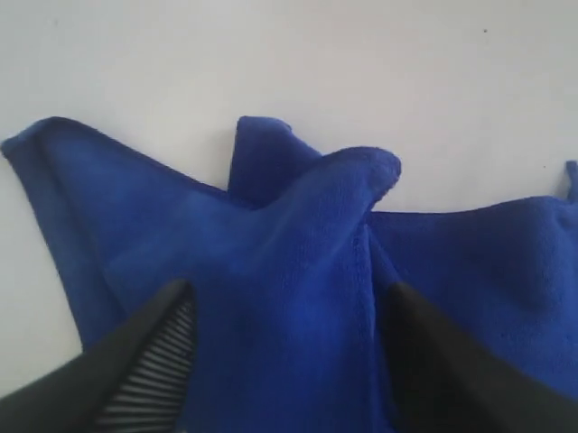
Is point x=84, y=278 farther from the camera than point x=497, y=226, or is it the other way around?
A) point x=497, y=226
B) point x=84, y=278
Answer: B)
